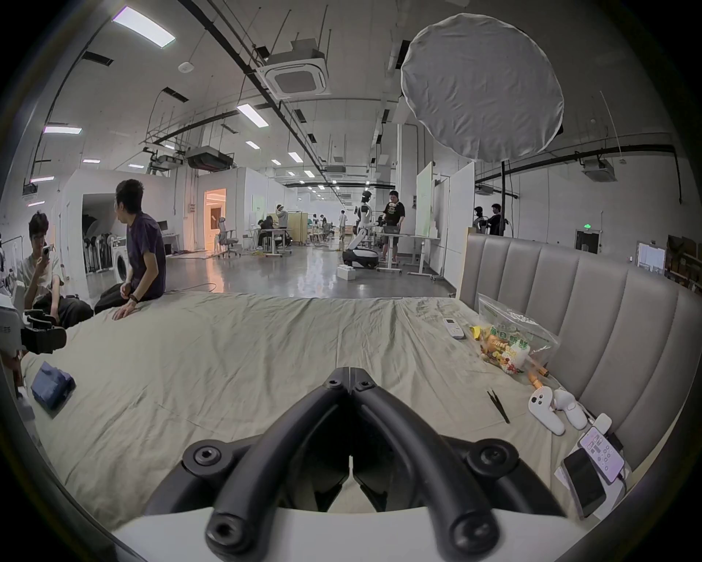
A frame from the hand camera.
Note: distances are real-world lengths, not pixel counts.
Work out how far point (189, 193) is from point (389, 325). A rough figure will do. Use a full sentence.

The direct distance between point (189, 193) and point (389, 325) works out to 8.2 m.

Work out how far point (395, 265) is from point (422, 290). A rough figure will do. Use a full sentence.

The direct distance between point (395, 265) and point (422, 290) works out to 1.7 m.

Work out how far point (259, 383) is from point (280, 116). A rough figure will do. Use a full sentence.

The direct distance between point (259, 383) and point (280, 116) works out to 5.5 m.

Next: point (422, 290) or point (239, 167), which is closer to the camera? Use a full sentence.

In this photo, of point (422, 290) and point (239, 167), the one closer to the camera is point (422, 290).

Which sits in front relative to the camera, point (395, 265) or point (389, 325)? Use a full sentence.

Looking at point (395, 265) and point (389, 325), what sits nearer the lens is point (389, 325).

